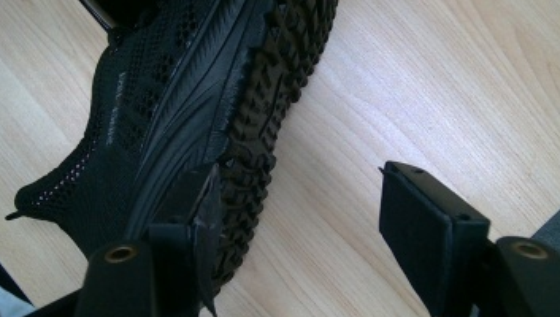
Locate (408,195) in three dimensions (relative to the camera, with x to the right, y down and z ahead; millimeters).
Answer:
(32, 9, 86)

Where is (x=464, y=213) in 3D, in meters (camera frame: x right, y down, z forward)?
(0.038, 0.011, 0.072)

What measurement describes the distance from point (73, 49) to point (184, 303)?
219mm

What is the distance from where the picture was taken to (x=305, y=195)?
0.22 m

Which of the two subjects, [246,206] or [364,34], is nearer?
[246,206]

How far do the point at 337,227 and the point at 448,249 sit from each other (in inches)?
5.87

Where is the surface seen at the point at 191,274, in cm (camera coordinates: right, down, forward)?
(-1.8, 2.4, 7.0)

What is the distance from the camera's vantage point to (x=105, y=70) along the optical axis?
18.7cm

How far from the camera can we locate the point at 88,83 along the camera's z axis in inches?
8.83

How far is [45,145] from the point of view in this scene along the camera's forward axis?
0.718 ft

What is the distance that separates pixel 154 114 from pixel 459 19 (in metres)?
0.21

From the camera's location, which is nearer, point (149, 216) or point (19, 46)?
point (149, 216)

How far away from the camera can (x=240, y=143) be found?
0.490 ft

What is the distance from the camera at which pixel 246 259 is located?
214 millimetres

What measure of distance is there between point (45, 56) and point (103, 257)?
0.22 metres

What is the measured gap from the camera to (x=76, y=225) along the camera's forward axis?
177mm

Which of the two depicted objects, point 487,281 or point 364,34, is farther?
point 364,34

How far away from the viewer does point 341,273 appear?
215 millimetres

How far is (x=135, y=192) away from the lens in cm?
14.0

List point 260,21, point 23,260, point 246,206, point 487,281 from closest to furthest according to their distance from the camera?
point 487,281
point 260,21
point 246,206
point 23,260

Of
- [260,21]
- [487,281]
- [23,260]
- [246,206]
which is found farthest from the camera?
[23,260]

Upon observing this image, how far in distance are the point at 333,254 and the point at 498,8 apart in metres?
0.20

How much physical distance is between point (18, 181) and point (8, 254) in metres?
0.05
